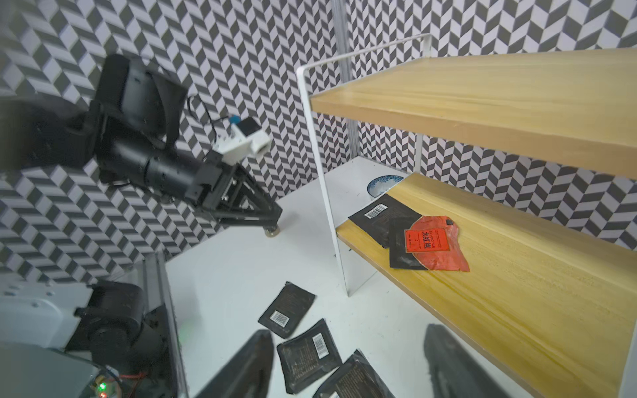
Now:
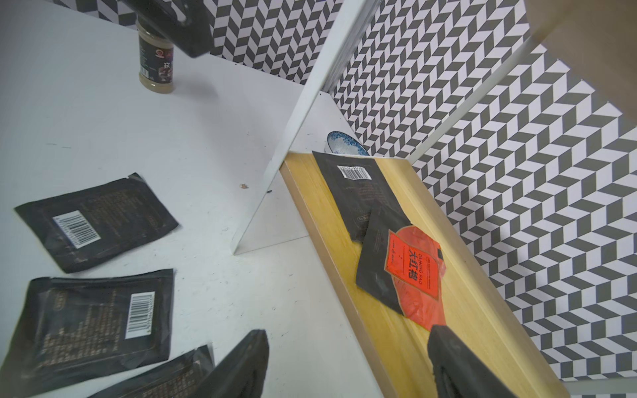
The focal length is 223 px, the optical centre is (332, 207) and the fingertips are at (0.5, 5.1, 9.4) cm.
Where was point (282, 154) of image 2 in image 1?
[334, 231]
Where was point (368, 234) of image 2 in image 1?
[391, 240]
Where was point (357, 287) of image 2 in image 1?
[394, 269]
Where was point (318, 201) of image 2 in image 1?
[360, 240]
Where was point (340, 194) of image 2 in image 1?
[370, 228]
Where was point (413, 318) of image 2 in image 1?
[436, 268]
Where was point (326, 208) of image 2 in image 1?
[365, 241]
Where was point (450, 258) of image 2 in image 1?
[469, 218]
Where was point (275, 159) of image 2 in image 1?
[333, 235]
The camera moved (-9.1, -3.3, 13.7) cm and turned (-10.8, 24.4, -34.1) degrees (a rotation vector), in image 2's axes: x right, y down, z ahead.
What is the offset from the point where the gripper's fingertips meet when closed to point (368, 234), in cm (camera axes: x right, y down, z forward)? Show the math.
In image 1: (391, 240)
Lens distortion: small
Corrected for the turn = (391, 240) rotated by (10.8, -24.4, 34.1) degrees = (284, 199)
Disparity in x = 284 − 368 = -84 px
Pixels from centre = 284 − 332 = -48 px
Depth = (focal length × move right − pixels from centre × move ahead) ÷ disparity = (223 × (-9.1) − (-48) × 13.7) ÷ (-84) = (-2029.3 − (-657.6)) ÷ (-84) = -1371.7 ÷ (-84) = 16.3 cm
Right of the camera ≈ 2.6 cm
Down from the camera ≈ 1.8 cm
From the fingertips = (right, down, depth) − fingertips = (2.6, 1.8, 16.3) − (0.5, 5.1, 9.4) = (2.1, -3.3, 6.9) cm
Would closing now pinch that exact spot? no
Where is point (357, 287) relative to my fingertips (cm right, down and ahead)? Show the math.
In image 1: (394, 269)
Lens distortion: small
Corrected for the turn = (394, 269) rotated by (10.8, -24.4, 34.1) degrees = (270, 223)
Disparity in x = 270 − 357 = -87 px
Pixels from centre = 270 − 332 = -62 px
Depth = (focal length × move right − pixels from centre × move ahead) ÷ disparity = (223 × (-9.1) − (-62) × 13.7) ÷ (-87) = (-2029.3 − (-849.4)) ÷ (-87) = -1179.9 ÷ (-87) = 13.6 cm
Right of the camera ≈ 1.5 cm
Down from the camera ≈ 4.5 cm
From the fingertips = (right, down, depth) − fingertips = (1.5, 4.5, 13.6) − (0.5, 5.1, 9.4) = (1.0, -0.6, 4.2) cm
Would closing now pinch that exact spot? no
